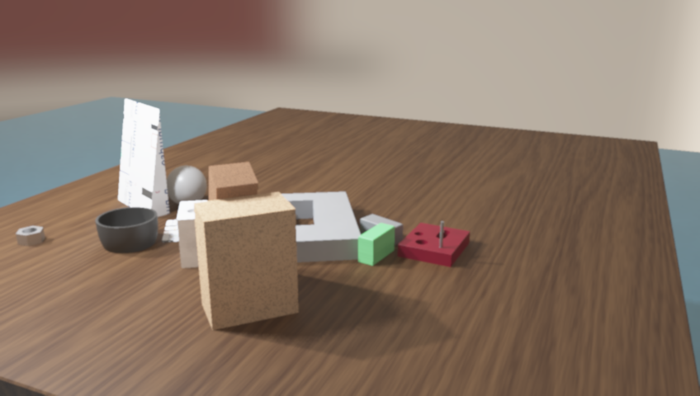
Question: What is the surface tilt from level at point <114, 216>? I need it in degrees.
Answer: Approx. 88°.

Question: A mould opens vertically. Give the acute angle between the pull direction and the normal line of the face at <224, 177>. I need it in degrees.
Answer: Approx. 21°.

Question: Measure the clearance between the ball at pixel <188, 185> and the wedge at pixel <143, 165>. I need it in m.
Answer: Approx. 0.011m.

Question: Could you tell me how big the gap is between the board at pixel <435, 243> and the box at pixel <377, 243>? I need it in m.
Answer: Approx. 0.011m.

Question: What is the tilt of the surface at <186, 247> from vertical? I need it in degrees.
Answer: Approx. 0°.

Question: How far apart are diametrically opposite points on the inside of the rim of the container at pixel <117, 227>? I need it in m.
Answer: Approx. 0.076m.

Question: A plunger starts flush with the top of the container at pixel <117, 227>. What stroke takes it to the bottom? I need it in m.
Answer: Approx. 0.032m.

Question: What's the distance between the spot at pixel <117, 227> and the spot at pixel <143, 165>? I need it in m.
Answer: Approx. 0.178m.

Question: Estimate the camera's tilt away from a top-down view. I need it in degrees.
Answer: Approx. 71°.

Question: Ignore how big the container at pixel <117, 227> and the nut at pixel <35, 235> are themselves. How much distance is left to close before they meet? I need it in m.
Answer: Approx. 0.086m.

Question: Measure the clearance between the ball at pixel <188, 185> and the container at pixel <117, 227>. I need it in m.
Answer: Approx. 0.094m.

